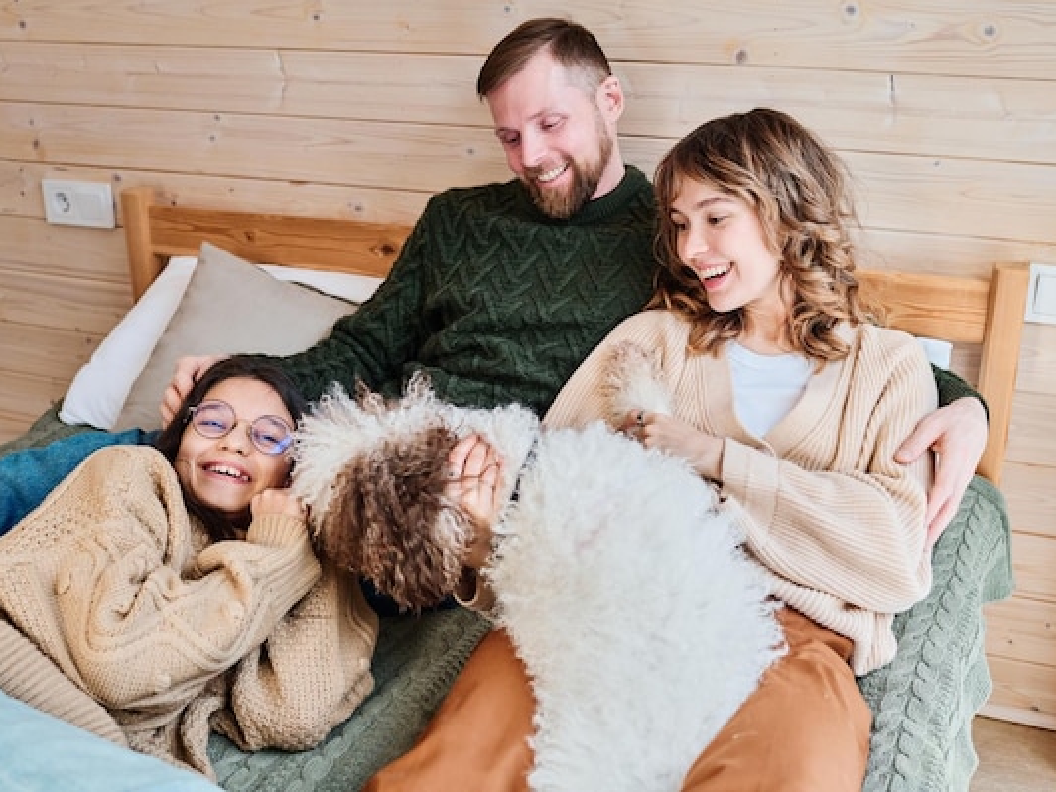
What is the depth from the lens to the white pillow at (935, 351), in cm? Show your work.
Opposite edges: (919, 344), (952, 344)
Physical span across the view ≈ 5.7 cm
Span in the image = 952 - 919 = 33 px
Focal length ≈ 1060 px
Distance from the camera = focal length * physical span / span in the image = 1060 * 5.7 / 33 = 183.1 cm
